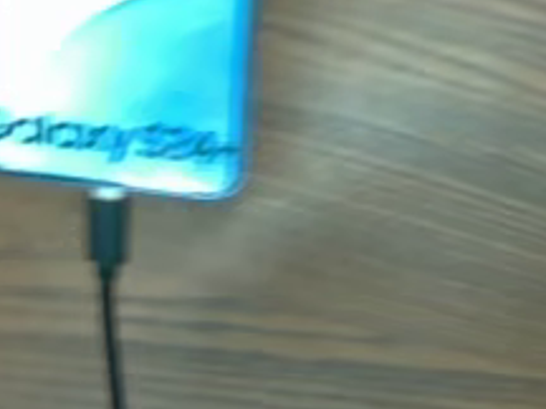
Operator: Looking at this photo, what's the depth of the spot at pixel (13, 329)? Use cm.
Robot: About 38.4 cm from the camera.
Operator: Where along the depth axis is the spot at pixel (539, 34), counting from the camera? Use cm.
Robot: Around 36.9 cm.
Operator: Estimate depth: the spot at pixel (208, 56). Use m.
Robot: Close to 0.209 m.
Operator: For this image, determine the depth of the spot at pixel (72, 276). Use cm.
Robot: Around 38.2 cm.
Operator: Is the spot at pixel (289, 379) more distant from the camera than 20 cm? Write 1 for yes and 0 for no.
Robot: 1
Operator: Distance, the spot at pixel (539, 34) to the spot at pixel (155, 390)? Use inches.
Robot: Close to 9.3 in.
